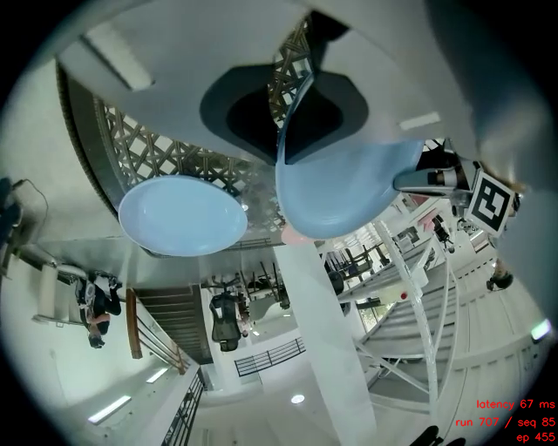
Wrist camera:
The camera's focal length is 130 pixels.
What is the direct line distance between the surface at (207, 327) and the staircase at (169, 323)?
About 150.5 centimetres apart.

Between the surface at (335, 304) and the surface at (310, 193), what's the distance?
It comes to 83.6 centimetres.

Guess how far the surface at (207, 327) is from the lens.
Estimated at 175.1 centimetres.

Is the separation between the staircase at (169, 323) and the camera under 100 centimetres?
No.

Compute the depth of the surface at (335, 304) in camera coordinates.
It's 71.7 centimetres away.

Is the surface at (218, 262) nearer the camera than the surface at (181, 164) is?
No.

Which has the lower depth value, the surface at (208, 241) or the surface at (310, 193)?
The surface at (310, 193), by the look of it.

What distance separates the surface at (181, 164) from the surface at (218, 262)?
155.1 centimetres

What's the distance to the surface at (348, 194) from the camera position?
About 15.6 centimetres from the camera.

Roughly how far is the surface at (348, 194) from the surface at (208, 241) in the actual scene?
I get 32.5 centimetres.

